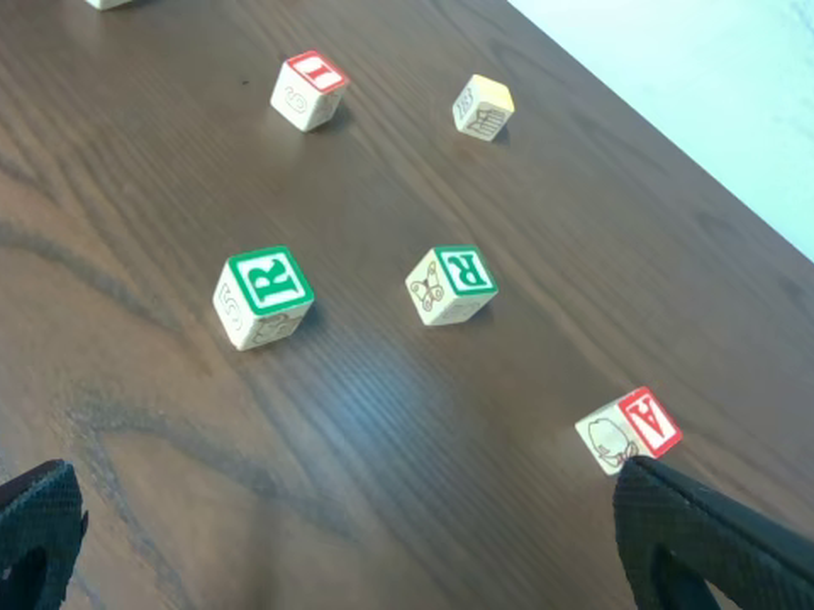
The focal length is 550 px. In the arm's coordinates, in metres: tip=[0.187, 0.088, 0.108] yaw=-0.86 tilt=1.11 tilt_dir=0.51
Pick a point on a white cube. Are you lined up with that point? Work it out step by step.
White cube: at (312, 83)
Spot straight below the gripper: (210, 601)
Error right in the picture ≈ 0.013 m
Error up in the picture ≈ 0.256 m
Picture right, in the arm's axes = (cos(yaw), sin(yaw)) = (cos(-0.86), sin(-0.86)) = (0.652, -0.758)
Picture up, in the arm's axes = (-sin(yaw), cos(yaw)) = (0.758, 0.652)
Move = error right * picture right + error up * picture up = 0.013 * (0.652, -0.758) + 0.256 * (0.758, 0.652) = (0.203, 0.157) m
Target = tip + move = (0.187, 0.088) + (0.203, 0.157) = (0.390, 0.245) m
Distance to move = sqrt(0.203^2 + 0.157^2) = 0.257 m
Lined up (within 0.02 m)? 0.257 >= 0.02, so no
